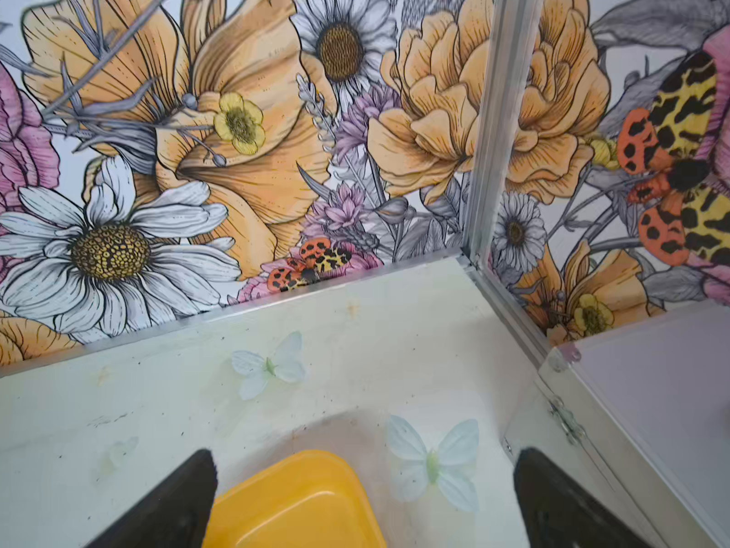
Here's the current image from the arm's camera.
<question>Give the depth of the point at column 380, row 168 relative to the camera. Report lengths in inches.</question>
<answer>18.4 in.</answer>
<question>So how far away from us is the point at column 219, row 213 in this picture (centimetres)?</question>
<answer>44.4 cm.</answer>
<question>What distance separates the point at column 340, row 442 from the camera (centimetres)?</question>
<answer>33.9 cm.</answer>
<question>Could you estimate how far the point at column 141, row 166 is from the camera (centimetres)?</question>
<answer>38.5 cm.</answer>
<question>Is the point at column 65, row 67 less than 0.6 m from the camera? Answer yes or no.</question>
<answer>Yes.</answer>
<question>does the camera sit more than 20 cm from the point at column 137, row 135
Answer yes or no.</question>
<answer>Yes.</answer>
